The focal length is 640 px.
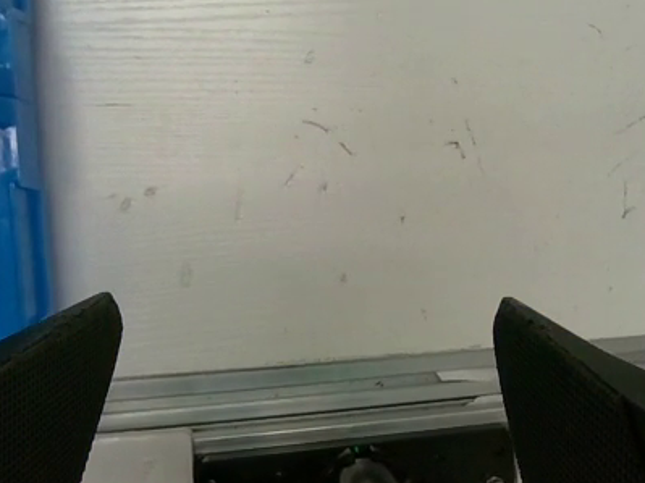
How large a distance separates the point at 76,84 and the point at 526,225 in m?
0.278

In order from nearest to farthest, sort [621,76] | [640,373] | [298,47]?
1. [640,373]
2. [298,47]
3. [621,76]

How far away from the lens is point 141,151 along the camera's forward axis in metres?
0.357

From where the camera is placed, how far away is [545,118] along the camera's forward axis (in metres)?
0.390

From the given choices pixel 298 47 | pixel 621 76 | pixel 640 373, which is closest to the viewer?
pixel 640 373

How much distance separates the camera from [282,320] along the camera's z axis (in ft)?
1.241

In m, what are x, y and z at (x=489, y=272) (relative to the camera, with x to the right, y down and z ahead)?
(0.104, 0.019, 0.394)

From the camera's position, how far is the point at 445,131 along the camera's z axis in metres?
0.382

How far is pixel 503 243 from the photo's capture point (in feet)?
1.292

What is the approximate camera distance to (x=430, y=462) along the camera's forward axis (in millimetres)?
395

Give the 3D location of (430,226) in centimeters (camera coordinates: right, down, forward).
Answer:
(6.6, -0.9, 38.6)

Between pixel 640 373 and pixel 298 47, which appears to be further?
pixel 298 47

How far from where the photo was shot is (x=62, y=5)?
34.4 centimetres

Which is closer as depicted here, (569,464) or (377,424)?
(569,464)

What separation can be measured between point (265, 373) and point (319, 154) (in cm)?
13.5

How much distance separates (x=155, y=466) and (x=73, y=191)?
0.540 ft

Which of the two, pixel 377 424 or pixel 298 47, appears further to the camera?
pixel 377 424

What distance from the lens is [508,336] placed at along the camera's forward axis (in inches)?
5.41

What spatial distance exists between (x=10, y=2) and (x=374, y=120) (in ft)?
0.649

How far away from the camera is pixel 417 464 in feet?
1.283

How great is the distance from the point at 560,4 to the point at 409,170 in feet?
0.457

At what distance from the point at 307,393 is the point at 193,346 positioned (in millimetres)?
77

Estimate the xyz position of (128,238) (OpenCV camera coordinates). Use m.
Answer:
(-0.110, -0.002, 0.361)
